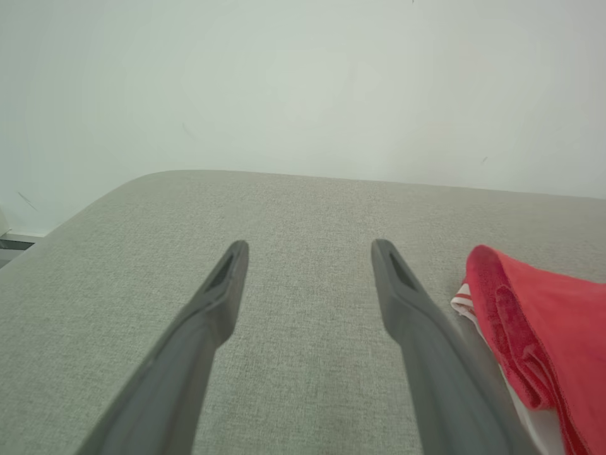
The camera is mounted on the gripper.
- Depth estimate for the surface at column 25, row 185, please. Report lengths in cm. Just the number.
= 73.1
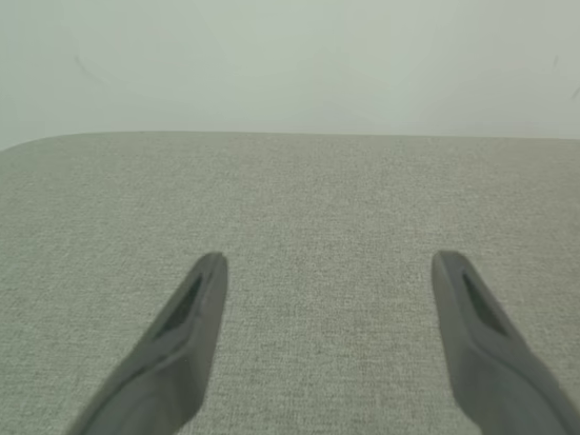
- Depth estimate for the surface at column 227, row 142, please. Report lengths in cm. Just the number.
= 46.1
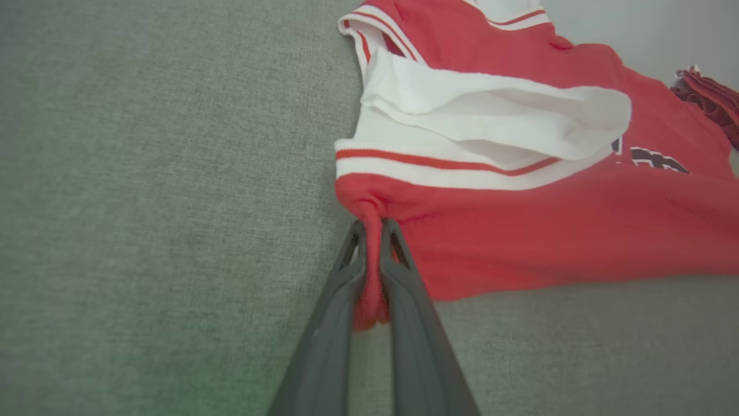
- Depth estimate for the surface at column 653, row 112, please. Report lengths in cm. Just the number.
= 23.2
